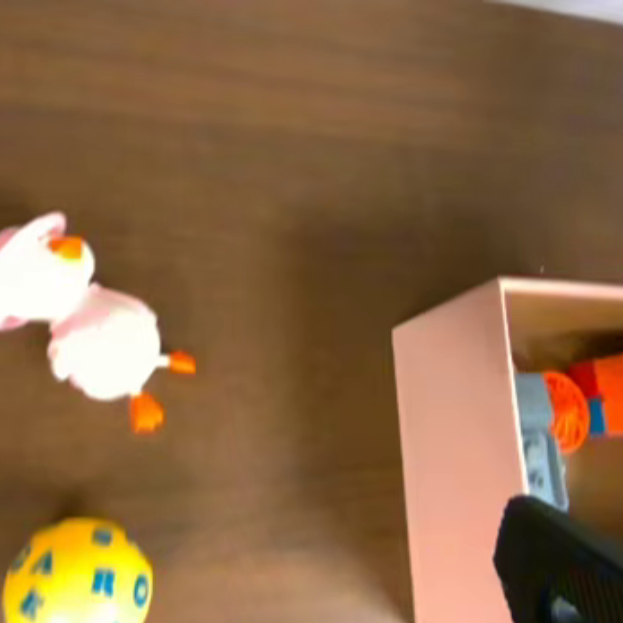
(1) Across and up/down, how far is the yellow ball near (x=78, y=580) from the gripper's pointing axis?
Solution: Shift 6 cm left and 14 cm down.
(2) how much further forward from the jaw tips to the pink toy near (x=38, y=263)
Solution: 20 cm in the pointing direction.
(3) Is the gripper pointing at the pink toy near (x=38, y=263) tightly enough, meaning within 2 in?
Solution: no
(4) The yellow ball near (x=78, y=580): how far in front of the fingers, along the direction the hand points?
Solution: About 10 cm along the axis.
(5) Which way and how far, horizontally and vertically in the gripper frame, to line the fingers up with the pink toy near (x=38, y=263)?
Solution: It's 9 cm left and 3 cm down in the gripper's frame.
